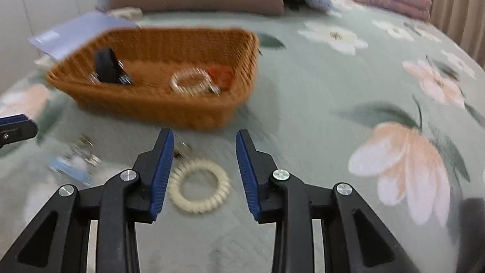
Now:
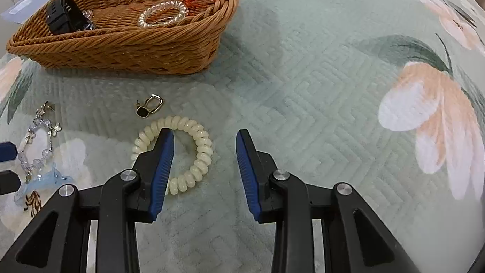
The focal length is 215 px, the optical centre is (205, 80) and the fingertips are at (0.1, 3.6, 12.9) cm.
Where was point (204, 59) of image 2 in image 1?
[224, 121]
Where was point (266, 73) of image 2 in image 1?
[266, 133]
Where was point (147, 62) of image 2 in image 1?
[179, 119]
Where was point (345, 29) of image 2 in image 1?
[332, 98]
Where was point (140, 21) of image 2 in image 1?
[173, 84]
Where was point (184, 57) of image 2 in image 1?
[209, 120]
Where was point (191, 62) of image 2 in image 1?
[214, 124]
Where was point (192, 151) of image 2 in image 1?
[214, 185]
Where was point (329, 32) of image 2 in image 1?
[318, 101]
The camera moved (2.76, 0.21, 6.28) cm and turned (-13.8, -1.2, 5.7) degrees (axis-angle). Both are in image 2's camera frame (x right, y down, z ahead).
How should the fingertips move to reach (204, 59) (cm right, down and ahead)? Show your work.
Same point in image 1: (224, 121)
Lens distortion: small
Corrected for the turn = (224, 121) rotated by (13.8, 1.2, -5.7) degrees = (230, 67)
Shift in x = 230 - 204 = 26 px
Pixels from centre = 230 - 205 = 25 px
Depth = (focal length · move right - pixels from centre · move ahead) / shift = (215 · 2.76 - 25 · 6.28) / 26 = (593.4 - 157) / 26 = 436.4 / 26 = 16.8 cm
Right of the camera = (x - centre x) · depth / focal length = (204 - 205) · 16.8 / 215 = -0.1 cm
Down from the camera = (y - centre y) · depth / focal length = (59 - 80) · 16.8 / 215 = -1.6 cm
From the fingertips = (right, down, depth) - fingertips = (-0.1, -1.6, 16.8) - (0.1, 3.6, 12.9) = (-0.2, -5.2, 3.9) cm
Between the fingers? no
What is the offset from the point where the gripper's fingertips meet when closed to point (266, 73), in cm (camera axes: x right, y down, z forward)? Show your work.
Same point in image 1: (266, 133)
Lens distortion: small
Corrected for the turn = (266, 133) rotated by (13.8, 1.2, -5.7) degrees = (272, 74)
Shift in x = 272 - 266 = 6 px, too small to triangulate
Depth by eye ≈ 17.2 cm
Right of the camera = (x - centre x) · depth / focal length = (266 - 205) · 17.2 / 215 = 4.9 cm
Down from the camera = (y - centre y) · depth / focal length = (73 - 80) · 17.2 / 215 = -0.6 cm
From the fingertips = (right, down, depth) - fingertips = (4.9, -0.6, 17.2) - (0.1, 3.6, 12.9) = (4.8, -4.2, 4.3) cm
Between the fingers? no
